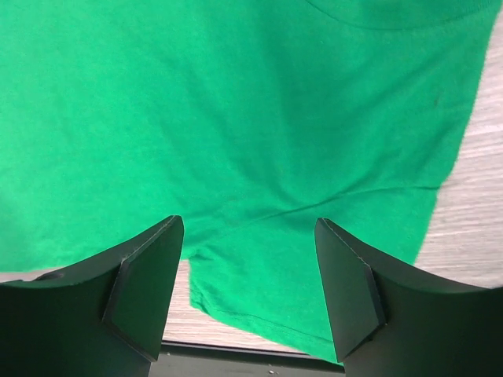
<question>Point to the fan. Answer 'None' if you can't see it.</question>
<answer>None</answer>
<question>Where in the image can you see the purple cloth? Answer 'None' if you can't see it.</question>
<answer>None</answer>
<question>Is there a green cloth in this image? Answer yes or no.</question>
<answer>yes</answer>
